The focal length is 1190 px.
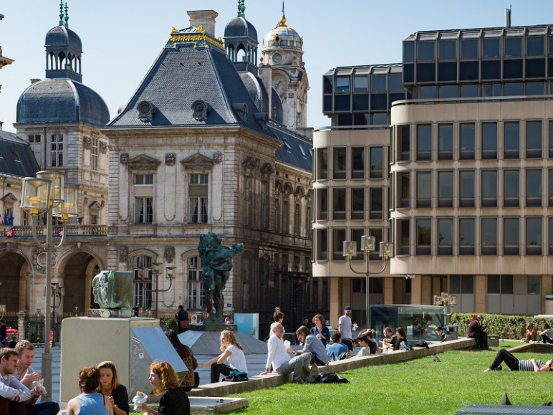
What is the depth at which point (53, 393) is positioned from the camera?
2391cm

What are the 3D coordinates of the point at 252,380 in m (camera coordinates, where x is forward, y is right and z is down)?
(22.94, -0.46, 3.33)

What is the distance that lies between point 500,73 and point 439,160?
646 cm

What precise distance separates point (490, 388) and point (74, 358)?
29.9 feet

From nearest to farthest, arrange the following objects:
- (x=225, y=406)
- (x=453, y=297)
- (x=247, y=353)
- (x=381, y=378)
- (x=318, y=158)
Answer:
(x=225, y=406)
(x=381, y=378)
(x=247, y=353)
(x=453, y=297)
(x=318, y=158)

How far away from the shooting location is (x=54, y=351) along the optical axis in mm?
46555

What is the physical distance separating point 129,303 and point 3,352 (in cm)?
466

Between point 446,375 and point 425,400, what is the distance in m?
7.05

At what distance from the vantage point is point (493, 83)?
233ft

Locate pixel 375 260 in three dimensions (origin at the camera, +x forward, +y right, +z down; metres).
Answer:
(76.13, 6.34, 3.39)

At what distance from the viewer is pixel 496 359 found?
2925 cm

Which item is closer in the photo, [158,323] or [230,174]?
[158,323]

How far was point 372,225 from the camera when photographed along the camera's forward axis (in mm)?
77051

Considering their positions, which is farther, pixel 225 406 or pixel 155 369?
pixel 225 406

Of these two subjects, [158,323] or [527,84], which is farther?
[527,84]

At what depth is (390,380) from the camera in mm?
26019

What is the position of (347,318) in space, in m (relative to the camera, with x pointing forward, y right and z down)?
(43.49, 2.60, 4.06)

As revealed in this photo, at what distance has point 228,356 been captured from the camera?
78.4 ft

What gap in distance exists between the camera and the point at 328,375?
25.1 m

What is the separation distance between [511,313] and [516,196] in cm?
675

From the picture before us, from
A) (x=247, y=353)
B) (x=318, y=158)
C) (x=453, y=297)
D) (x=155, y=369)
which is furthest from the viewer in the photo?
(x=318, y=158)

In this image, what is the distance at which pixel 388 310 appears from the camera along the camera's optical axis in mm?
47360

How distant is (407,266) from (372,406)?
50439mm
